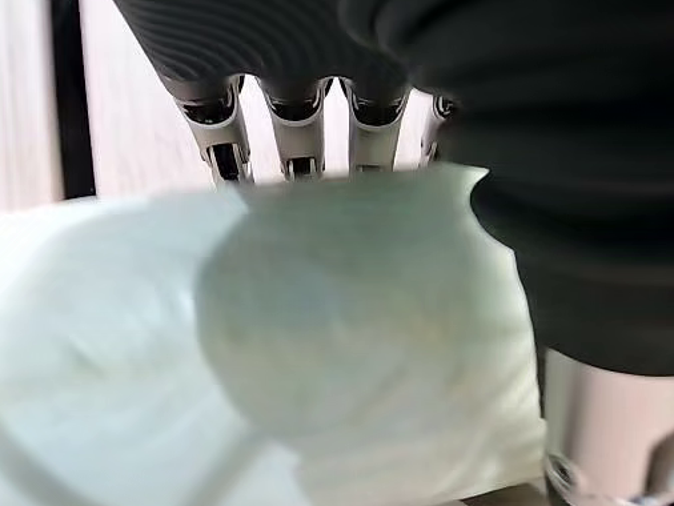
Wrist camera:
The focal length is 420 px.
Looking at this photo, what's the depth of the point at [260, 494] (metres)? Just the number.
0.080

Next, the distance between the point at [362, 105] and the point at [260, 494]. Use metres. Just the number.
0.111

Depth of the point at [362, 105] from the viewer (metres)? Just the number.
0.134

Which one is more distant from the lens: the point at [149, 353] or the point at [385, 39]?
point at [149, 353]

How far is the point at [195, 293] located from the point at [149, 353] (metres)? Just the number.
0.017

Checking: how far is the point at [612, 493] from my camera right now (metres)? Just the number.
0.062

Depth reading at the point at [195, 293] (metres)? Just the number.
0.091

